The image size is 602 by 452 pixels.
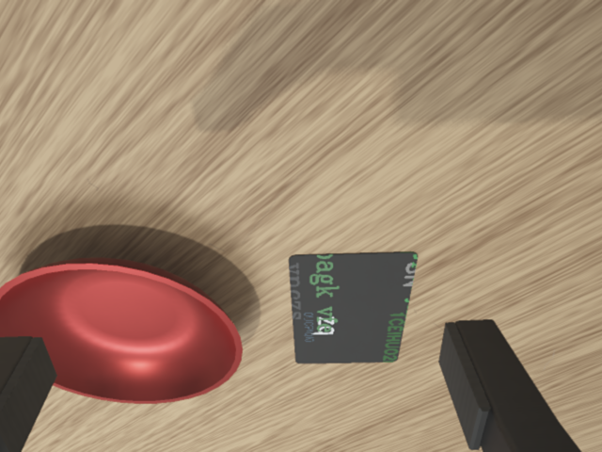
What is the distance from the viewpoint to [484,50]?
0.497 feet

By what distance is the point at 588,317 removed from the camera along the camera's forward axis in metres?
0.25

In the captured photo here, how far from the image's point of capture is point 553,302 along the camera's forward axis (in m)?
0.24

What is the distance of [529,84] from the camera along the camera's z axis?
160mm

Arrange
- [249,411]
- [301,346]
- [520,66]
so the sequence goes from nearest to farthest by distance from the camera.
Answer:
[520,66]
[301,346]
[249,411]

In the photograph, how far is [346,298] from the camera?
23.2 centimetres

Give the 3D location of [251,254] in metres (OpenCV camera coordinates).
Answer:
(-0.021, 0.012, 0.212)

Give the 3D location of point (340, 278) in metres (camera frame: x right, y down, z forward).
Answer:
(0.017, 0.023, 0.222)

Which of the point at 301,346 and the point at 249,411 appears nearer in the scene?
the point at 301,346

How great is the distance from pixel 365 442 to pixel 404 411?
0.05 metres

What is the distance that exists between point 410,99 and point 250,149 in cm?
5.5

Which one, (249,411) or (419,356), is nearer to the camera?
(419,356)

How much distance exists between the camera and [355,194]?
0.19m

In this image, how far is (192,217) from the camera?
19.7 centimetres

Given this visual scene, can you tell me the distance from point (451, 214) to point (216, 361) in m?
0.13

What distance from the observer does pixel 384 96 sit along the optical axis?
0.530ft

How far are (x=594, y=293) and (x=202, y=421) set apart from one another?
23.3 cm

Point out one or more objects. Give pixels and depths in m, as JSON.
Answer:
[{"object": "card", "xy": [350, 305], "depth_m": 0.236}, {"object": "bowl", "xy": [120, 330], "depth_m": 0.243}]
